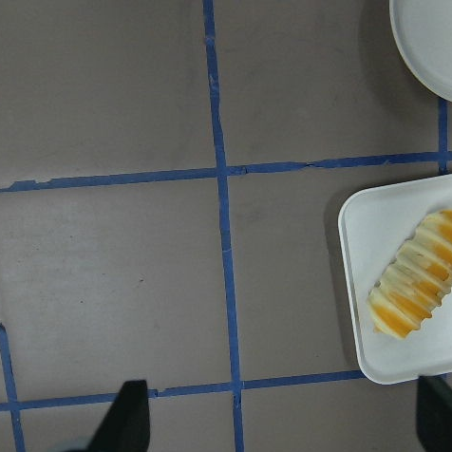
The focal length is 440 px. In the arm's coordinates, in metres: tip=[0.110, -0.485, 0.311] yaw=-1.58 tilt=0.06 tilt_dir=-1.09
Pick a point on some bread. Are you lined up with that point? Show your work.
Bread: at (431, 260)
Where the gripper would land: (242, 258)
Error right in the picture ≈ 0.187 m
Error up in the picture ≈ -0.001 m
Picture right, in the arm's axes = (cos(yaw), sin(yaw)) = (cos(-1.58), sin(-1.58)) = (-0.009, -1.000)
Picture up, in the arm's axes = (-sin(yaw), cos(yaw)) = (1.000, -0.009)
Move = error right × picture right + error up × picture up = 0.187 × (-0.009, -1.000) + (-0.001) × (1.000, -0.009) = (-0.003, -0.187) m
Target = tip + move = (0.110, -0.485) + (-0.003, -0.187) = (0.107, -0.672) m
Length of the move = √((-0.003)² + (-0.187)²) = 0.187 m
Lined up (within 0.02 m)? 0.187 ≥ 0.02, so no
